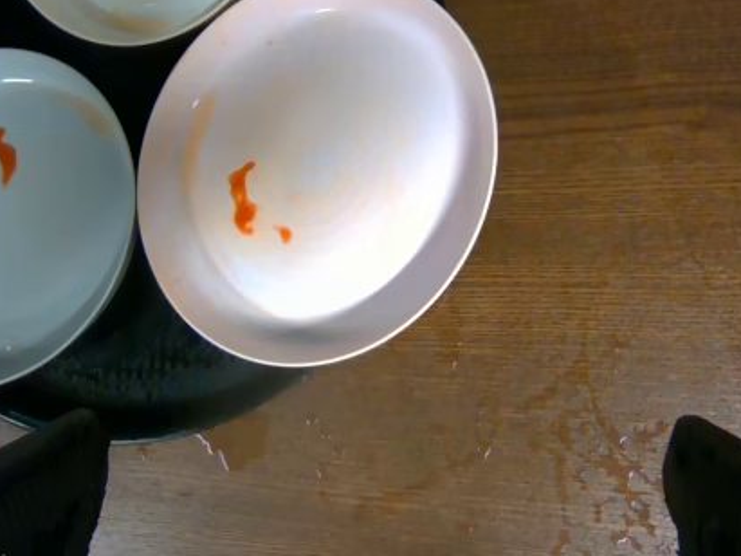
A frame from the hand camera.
tool tip to the pink plate located at (325, 159) along axis (cm) = 20.9
